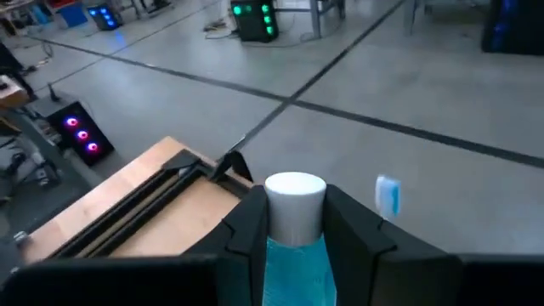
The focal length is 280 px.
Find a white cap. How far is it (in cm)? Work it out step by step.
Location: (295, 189)
Edges: (295, 172), (295, 246)
Size in pixels = 246 - 172 = 74 px
True size ≈ 2.6 cm
Distance from the camera = focal length * true size / size in pixels = 280 * 2.6 / 74 = 9.8 cm
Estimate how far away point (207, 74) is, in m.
2.988
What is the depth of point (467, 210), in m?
1.242
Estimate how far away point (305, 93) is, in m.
2.268
